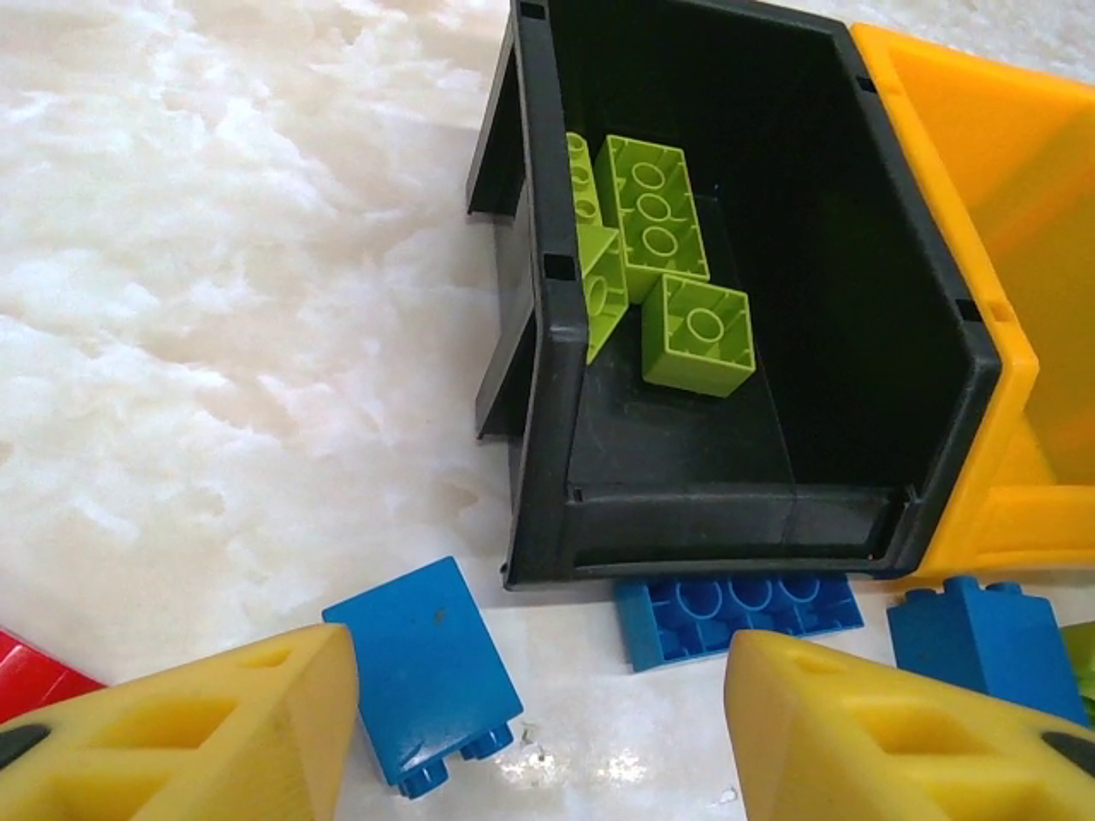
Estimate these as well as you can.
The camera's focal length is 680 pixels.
How do the blue brick near (989, 640) and the lime green brick near (697, 332) compare, which is closer to the camera?
1: the lime green brick 2: the blue brick
Answer:
2
Along the viewing direction, how far away is the black container near (827, 466)?
1: 10 centimeters 2: 45 centimeters 3: 22 centimeters
Answer:
3
Is the lime green brick near (697, 332) small enough across to fit a 2 centimeters opening?
1: Yes 2: No
Answer:
2
